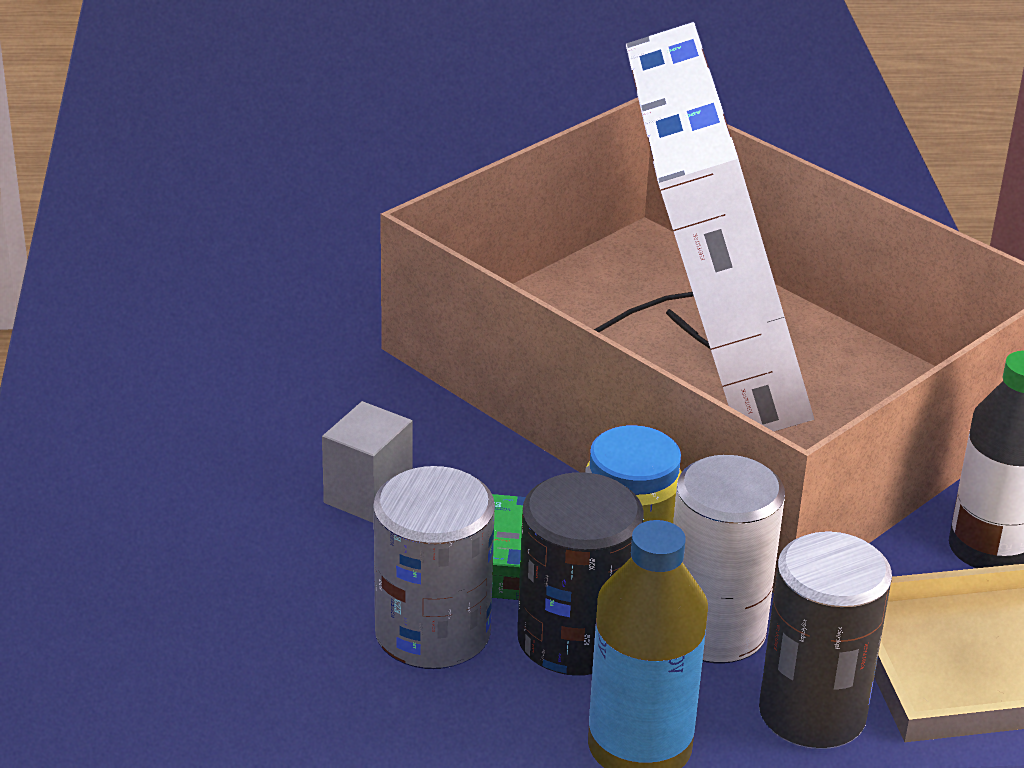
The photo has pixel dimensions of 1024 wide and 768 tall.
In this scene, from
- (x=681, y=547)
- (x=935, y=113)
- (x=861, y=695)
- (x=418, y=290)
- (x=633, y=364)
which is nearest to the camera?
(x=681, y=547)

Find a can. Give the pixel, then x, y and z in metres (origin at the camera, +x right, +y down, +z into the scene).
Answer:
[731, 548], at (0.133, 0.099, 1.246)

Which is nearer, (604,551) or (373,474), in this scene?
(604,551)

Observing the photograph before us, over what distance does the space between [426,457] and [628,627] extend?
34.9 centimetres

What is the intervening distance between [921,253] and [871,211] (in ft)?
0.169

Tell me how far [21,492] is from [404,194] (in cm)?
49.2

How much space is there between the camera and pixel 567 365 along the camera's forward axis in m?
1.426

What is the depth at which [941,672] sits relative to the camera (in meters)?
1.301

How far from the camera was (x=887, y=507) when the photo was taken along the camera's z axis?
1.405 m

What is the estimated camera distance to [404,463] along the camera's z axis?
1421mm

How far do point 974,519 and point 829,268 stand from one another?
1.030ft

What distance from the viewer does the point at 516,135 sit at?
1873 millimetres

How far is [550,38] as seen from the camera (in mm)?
2040

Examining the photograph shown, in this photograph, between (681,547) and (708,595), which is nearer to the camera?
(681,547)

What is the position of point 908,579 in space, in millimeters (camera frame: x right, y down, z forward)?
(260, 128, 1349)

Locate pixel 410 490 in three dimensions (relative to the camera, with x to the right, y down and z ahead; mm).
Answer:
(-62, 65, 1264)

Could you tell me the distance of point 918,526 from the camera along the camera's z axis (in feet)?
4.677

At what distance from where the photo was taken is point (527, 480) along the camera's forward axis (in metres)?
1.455
